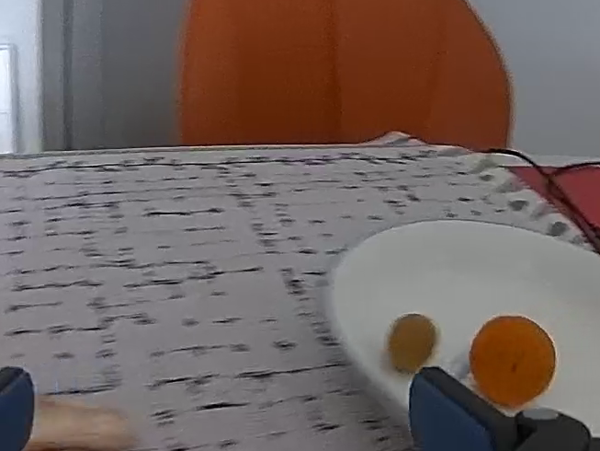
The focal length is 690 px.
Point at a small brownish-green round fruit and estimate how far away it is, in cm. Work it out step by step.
Position in the image: (413, 341)
Endpoints: (404, 373), (419, 314)
Span in the image = sqrt((419 - 404)**2 + (373 - 314)**2) = 61 px
Actual span ~ 3.0 cm
Distance = focal length * actual span / span in the image = 690 * 3.0 / 61 = 33.9 cm
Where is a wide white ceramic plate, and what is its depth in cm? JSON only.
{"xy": [599, 298], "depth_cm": 35.1}
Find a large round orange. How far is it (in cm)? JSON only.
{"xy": [512, 358], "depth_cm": 28.3}
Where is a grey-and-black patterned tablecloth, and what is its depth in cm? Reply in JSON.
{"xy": [12, 263], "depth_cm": 38.0}
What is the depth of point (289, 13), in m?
0.80
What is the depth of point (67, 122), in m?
1.73
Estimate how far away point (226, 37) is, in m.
0.74
